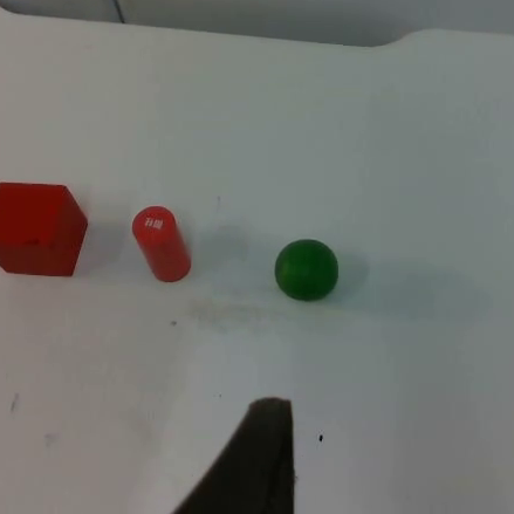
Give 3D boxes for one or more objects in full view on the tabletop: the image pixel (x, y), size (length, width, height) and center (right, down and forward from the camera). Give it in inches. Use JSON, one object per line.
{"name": "red cylinder", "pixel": [155, 230], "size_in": [1.1, 1.1, 2.4], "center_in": [-2.5, -0.2, 20.0]}
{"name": "green ball", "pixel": [306, 269], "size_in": [1.7, 1.3, 1.6], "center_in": [1.4, 0.5, 19.6]}

